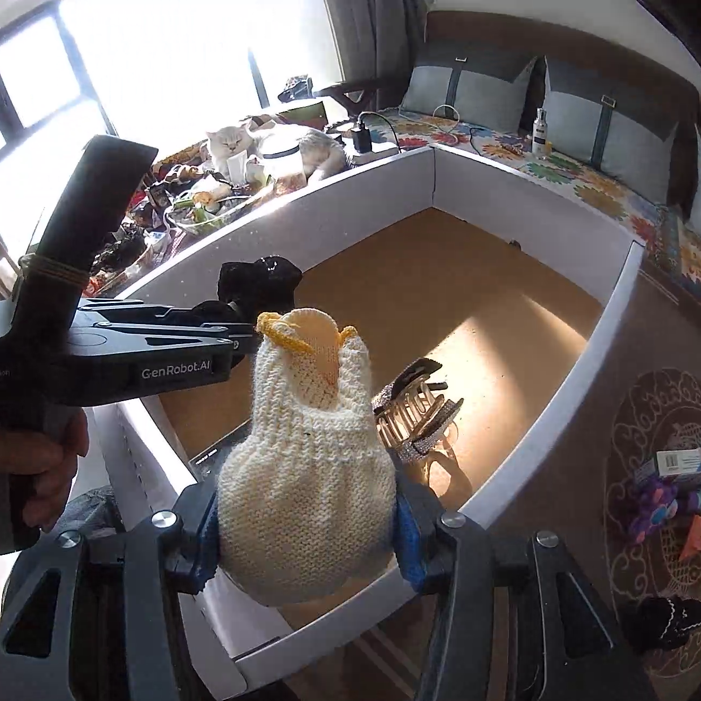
| the brown patterned table at 570,486 depth value | 0.185m |
| width of the cream knitted sock at 306,453 in scene | 0.050m |
| the cream knitted sock at 306,453 camera depth | 0.092m |
